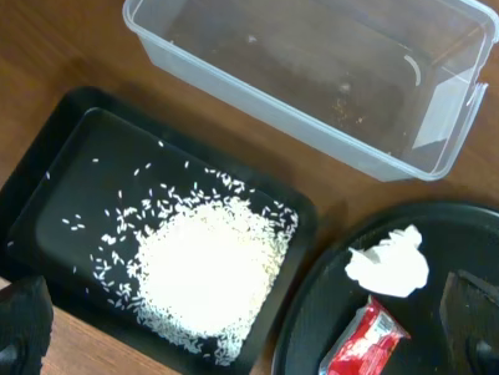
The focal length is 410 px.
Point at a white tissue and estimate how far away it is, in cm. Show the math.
Location: (388, 268)
Endpoints: (358, 280), (422, 255)
Size in the image = √((422 - 358)² + (280 - 255)²) = 69 px
Real size ≈ 6.5 cm
Depth = focal length × real size / size in the image = 410 × 6.5 / 69 = 38.6 cm
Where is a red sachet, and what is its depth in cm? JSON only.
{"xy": [361, 351], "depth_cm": 38.3}
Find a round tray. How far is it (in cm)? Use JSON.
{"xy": [479, 242], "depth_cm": 43.2}
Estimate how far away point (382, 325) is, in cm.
38.5
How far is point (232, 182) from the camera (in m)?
0.419
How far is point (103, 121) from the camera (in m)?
0.419
